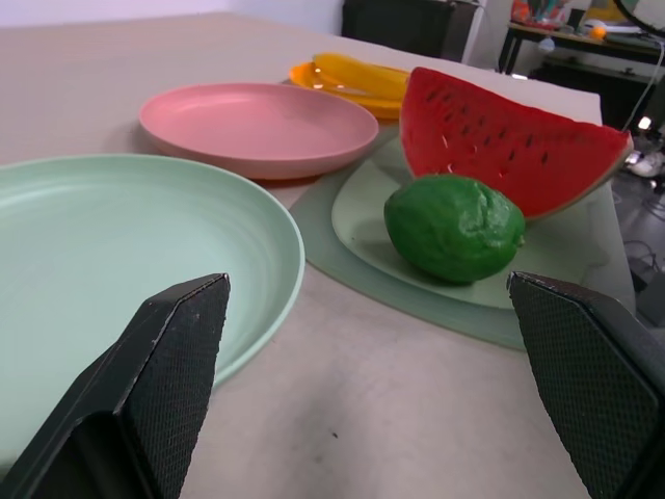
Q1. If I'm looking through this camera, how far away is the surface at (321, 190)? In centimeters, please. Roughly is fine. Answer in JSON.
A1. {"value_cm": 28}

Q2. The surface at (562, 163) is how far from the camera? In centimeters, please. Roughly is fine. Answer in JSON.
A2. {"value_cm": 23}

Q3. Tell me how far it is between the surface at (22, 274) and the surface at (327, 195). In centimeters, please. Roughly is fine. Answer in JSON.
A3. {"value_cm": 17}

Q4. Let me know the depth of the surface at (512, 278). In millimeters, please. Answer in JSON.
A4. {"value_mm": 97}

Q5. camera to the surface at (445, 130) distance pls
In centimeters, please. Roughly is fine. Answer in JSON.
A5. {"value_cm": 27}

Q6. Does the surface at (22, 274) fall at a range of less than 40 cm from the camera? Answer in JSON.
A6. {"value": true}

